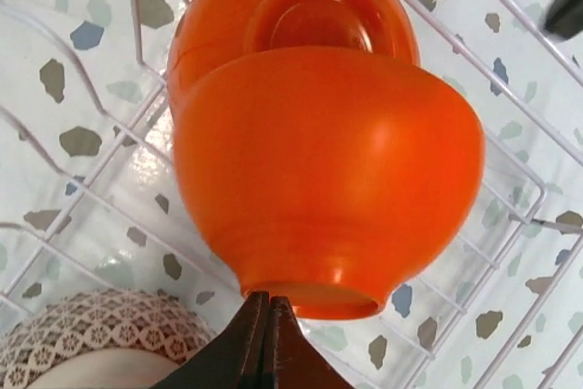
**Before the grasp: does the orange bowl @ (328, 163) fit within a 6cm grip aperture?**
No.

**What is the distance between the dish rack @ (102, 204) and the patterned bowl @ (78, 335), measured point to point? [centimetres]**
8.3cm.

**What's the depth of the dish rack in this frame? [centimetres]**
22.6cm.

